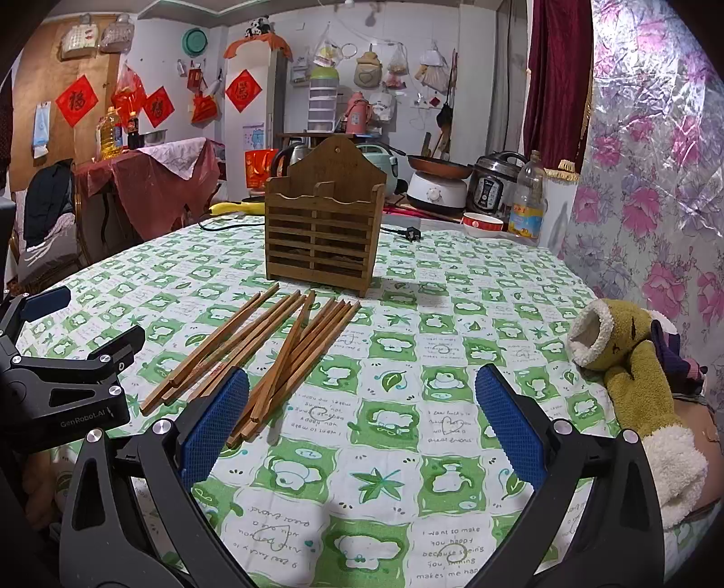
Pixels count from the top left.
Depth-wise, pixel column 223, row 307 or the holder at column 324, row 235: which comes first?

Pixel column 223, row 307.

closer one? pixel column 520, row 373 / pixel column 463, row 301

Pixel column 520, row 373.

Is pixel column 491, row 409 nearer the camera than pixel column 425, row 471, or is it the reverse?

Pixel column 491, row 409.

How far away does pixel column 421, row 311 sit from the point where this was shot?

32.5 cm.

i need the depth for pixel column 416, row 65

184.7 cm.

